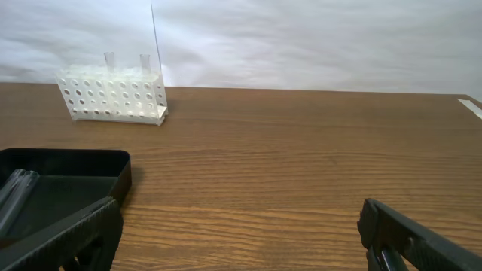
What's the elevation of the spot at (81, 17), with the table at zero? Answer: about 158 millimetres
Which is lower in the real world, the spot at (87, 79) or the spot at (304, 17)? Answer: the spot at (87, 79)
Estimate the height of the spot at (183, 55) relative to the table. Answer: about 81 millimetres
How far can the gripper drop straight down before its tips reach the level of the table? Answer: about 167 millimetres
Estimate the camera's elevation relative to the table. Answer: about 248 millimetres
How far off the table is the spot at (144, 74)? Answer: about 90 millimetres
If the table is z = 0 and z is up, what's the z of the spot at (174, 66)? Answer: about 52 millimetres
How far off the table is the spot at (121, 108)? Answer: about 32 millimetres
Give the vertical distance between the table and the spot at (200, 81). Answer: about 16 millimetres
